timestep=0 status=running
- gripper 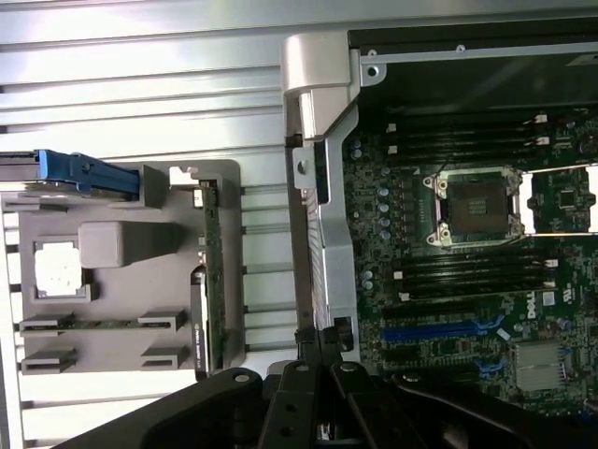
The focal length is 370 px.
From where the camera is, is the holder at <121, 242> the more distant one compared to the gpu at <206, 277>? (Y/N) N
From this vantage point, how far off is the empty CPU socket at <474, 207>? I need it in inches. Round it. approximately 14 inches
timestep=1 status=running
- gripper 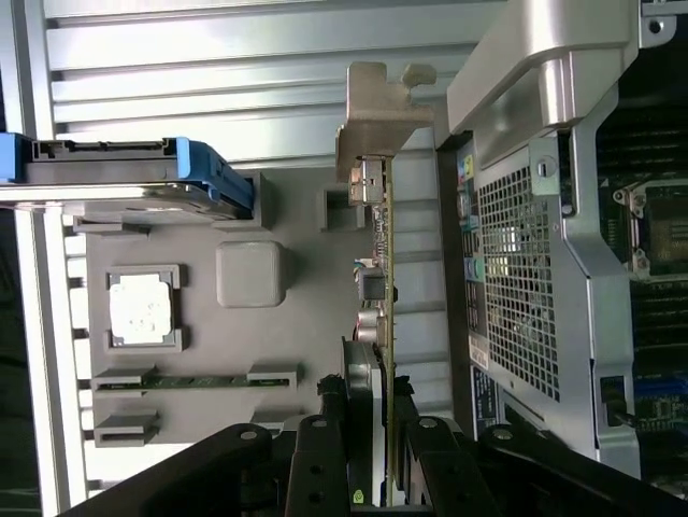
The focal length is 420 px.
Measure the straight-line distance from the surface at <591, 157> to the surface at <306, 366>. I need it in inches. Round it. approximately 9 inches
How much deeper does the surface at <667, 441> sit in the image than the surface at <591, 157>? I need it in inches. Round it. approximately 6 inches
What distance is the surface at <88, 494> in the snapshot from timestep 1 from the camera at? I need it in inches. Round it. approximately 13 inches
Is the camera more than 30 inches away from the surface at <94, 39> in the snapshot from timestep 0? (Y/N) N
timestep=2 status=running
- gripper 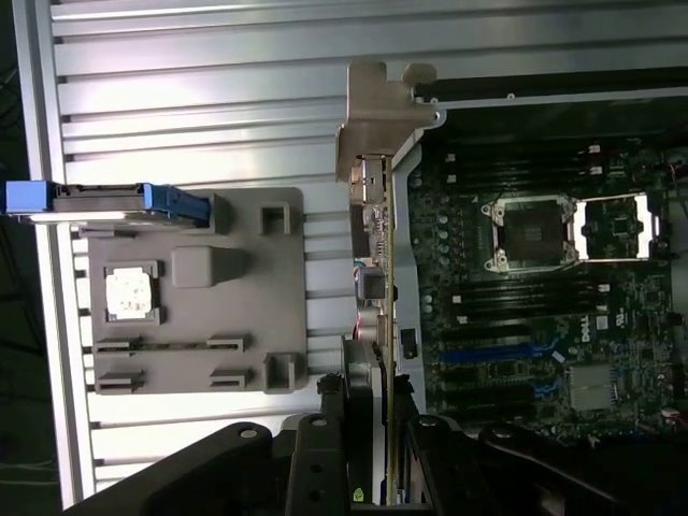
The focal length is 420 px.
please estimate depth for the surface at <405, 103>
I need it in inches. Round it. approximately 5 inches
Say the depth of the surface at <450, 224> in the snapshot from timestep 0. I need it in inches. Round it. approximately 14 inches
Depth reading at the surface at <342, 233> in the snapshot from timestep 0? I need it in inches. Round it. approximately 8 inches
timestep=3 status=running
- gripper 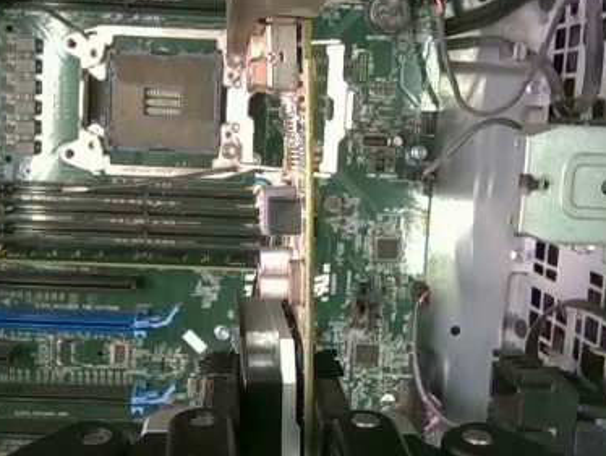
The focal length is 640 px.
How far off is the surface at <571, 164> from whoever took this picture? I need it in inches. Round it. approximately 11 inches
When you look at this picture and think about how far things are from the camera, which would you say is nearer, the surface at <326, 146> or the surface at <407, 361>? the surface at <326, 146>
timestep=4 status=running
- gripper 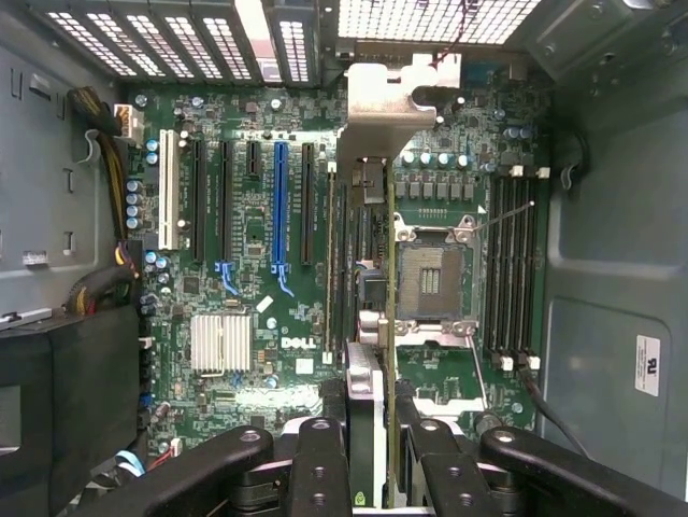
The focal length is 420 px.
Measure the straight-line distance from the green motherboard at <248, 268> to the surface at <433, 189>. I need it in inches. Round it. approximately 6 inches
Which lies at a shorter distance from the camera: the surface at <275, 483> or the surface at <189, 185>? the surface at <275, 483>
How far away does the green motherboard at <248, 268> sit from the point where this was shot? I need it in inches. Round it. approximately 13 inches
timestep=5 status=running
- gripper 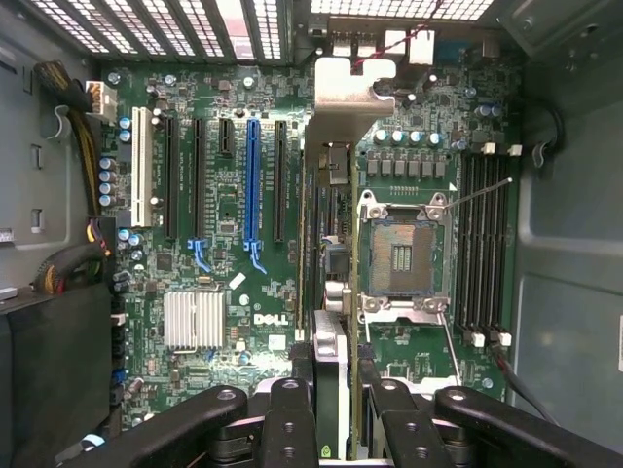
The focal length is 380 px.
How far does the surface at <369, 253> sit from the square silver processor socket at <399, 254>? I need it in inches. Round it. approximately 1 inch
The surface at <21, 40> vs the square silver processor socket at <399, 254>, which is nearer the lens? the surface at <21, 40>
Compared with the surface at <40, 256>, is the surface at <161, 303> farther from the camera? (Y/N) Y
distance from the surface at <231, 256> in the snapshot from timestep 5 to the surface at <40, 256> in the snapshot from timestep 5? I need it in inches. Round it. approximately 5 inches
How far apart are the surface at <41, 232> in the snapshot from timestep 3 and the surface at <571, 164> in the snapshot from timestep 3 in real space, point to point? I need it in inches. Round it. approximately 10 inches
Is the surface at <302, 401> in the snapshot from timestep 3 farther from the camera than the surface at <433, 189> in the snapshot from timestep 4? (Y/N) N
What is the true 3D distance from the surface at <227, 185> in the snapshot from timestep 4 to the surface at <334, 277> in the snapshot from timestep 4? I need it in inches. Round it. approximately 4 inches
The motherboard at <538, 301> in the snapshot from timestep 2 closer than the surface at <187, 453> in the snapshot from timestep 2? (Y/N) N
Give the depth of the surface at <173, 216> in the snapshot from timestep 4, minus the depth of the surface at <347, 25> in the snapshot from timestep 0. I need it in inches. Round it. -2 inches
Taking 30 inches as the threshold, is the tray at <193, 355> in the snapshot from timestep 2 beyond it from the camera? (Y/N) N
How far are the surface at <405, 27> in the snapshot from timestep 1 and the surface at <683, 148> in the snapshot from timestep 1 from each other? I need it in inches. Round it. approximately 9 inches
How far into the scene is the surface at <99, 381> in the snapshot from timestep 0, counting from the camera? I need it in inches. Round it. approximately 15 inches
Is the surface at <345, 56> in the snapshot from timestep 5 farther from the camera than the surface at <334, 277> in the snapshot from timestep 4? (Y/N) N
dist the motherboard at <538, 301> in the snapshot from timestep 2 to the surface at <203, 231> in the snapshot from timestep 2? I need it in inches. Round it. approximately 13 inches
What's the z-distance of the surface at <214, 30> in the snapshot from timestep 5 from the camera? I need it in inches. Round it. approximately 9 inches
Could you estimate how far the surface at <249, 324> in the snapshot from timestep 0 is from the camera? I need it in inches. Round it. approximately 15 inches
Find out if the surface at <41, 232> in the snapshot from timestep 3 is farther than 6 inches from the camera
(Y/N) Y
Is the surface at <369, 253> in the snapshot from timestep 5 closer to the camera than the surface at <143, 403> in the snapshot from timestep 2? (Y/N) Y
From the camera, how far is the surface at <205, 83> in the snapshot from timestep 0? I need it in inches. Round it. approximately 14 inches
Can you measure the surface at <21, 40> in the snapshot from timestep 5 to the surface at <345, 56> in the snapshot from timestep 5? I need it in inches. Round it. approximately 8 inches
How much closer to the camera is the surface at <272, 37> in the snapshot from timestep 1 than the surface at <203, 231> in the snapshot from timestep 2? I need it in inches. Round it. 3 inches
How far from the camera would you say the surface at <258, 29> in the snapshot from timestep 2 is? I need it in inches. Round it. approximately 17 inches
